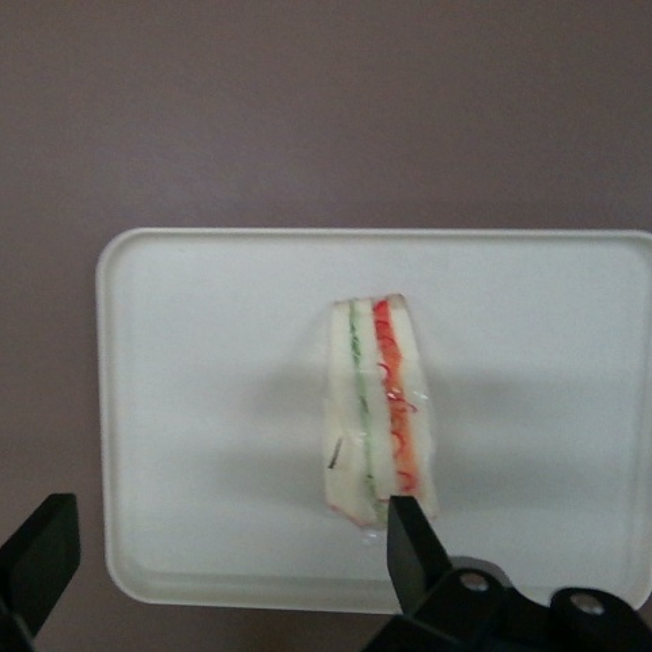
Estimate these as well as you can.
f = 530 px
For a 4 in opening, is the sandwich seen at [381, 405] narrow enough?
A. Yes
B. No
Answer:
A
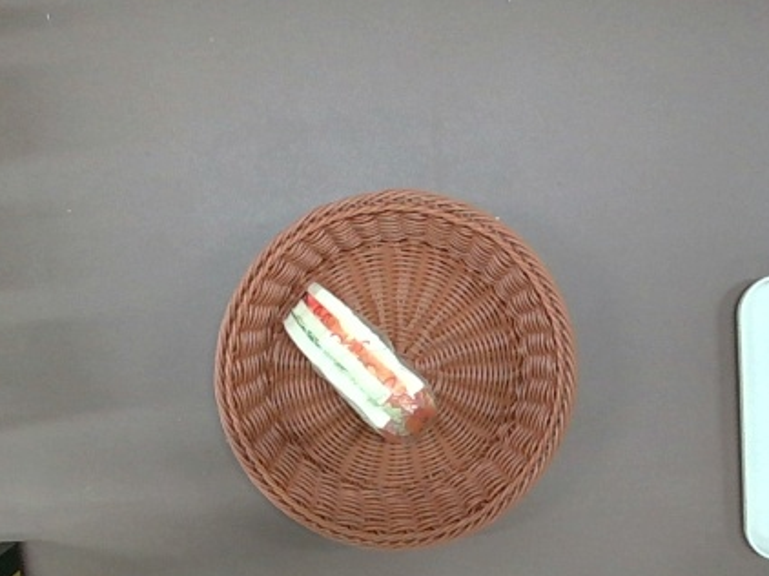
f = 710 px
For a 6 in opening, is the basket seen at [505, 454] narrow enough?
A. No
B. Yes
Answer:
A
